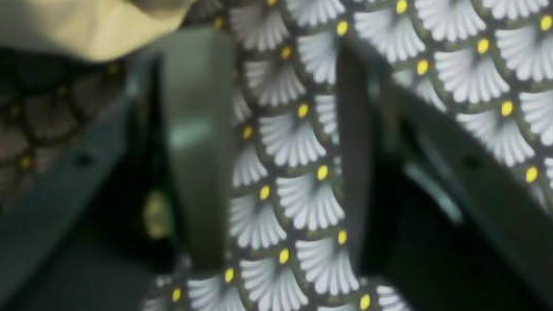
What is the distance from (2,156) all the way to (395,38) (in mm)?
195

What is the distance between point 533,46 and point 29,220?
8.62 inches

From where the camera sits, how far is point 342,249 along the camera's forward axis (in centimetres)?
24.1

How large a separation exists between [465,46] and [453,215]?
182 millimetres

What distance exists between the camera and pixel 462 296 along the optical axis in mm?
76

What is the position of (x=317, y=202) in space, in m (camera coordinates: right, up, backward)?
(0.018, -0.020, -0.245)

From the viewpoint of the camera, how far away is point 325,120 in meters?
0.247

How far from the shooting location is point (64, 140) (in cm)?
27.4

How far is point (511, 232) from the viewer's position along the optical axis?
0.070 m

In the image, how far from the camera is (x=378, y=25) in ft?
0.809

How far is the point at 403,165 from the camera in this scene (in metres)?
0.086

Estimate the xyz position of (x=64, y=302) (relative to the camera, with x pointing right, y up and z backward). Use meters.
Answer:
(-0.026, -0.018, -0.071)

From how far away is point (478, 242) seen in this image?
0.231ft

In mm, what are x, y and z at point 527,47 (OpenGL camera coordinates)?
(105, 45, -235)

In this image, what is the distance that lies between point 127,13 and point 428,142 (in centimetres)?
19.6

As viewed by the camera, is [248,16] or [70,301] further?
[248,16]

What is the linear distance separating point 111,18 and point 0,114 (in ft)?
0.277

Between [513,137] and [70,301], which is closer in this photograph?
[70,301]

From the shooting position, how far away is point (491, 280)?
6.8 cm

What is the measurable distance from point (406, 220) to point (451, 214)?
0.60 inches
